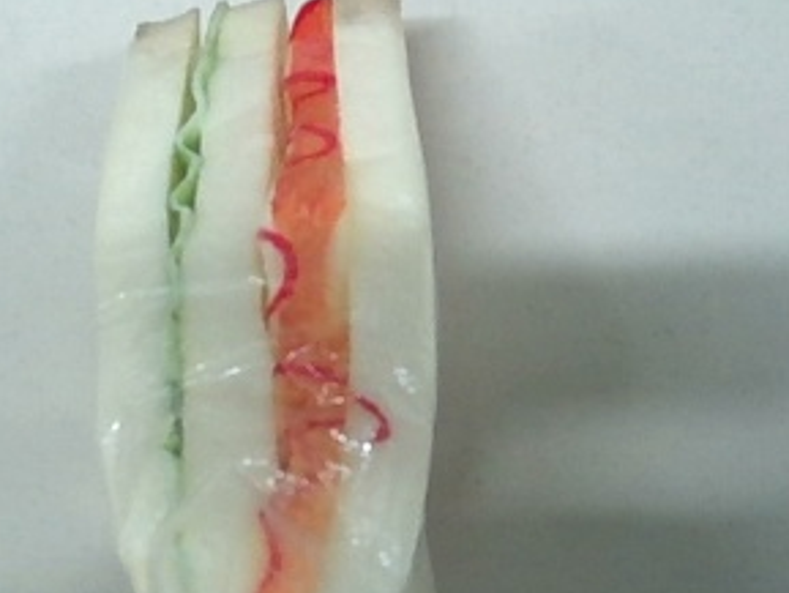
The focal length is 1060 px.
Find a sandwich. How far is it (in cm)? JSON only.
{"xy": [274, 419], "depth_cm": 13.6}
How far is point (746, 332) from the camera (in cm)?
22.1
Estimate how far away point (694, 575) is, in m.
0.230
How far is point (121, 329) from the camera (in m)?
0.146
